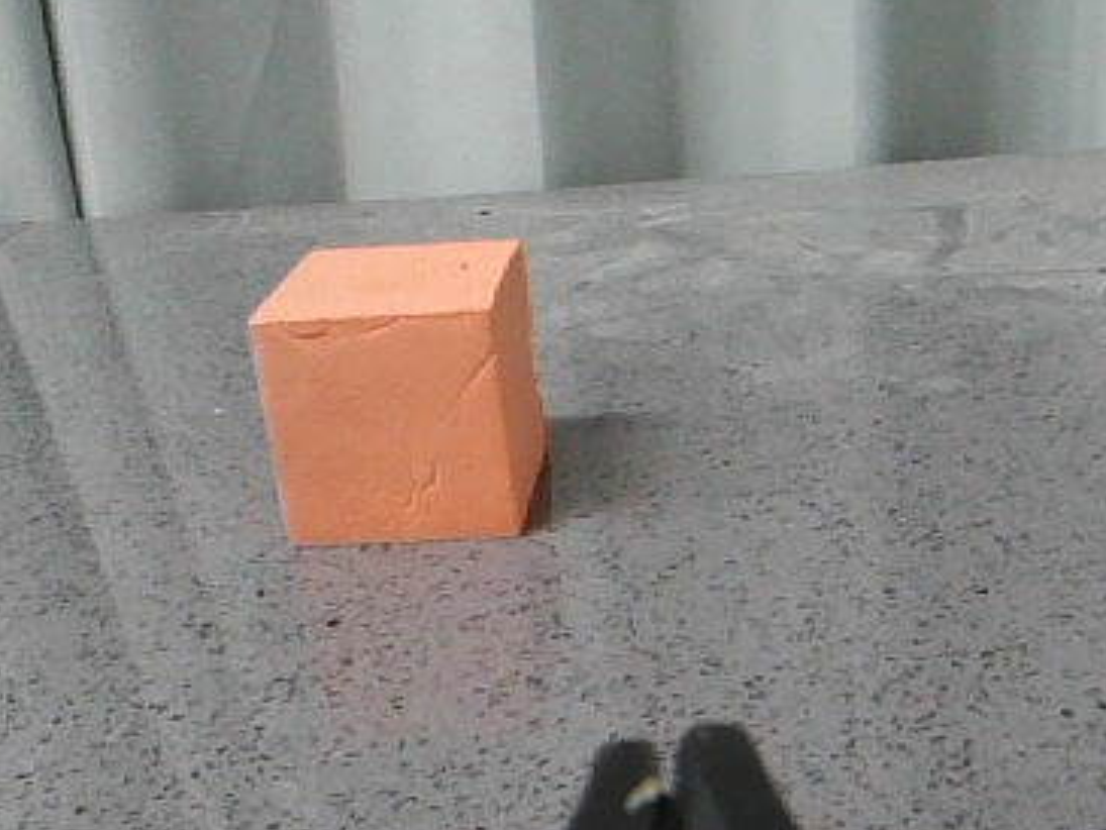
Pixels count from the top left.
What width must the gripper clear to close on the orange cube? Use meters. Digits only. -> 0.071
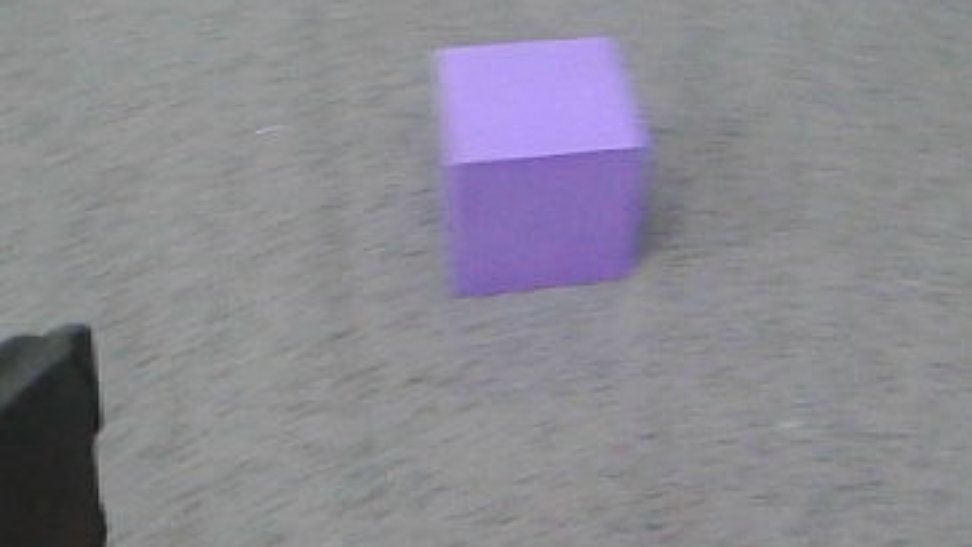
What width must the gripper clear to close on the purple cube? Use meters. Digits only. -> 0.063
